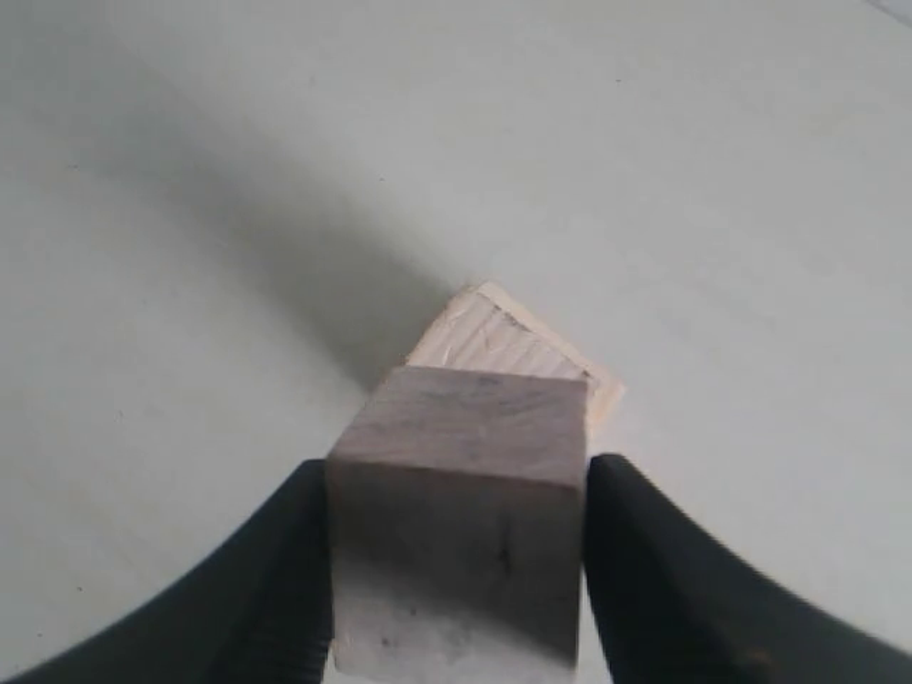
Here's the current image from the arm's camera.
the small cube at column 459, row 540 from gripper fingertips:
0.8 in
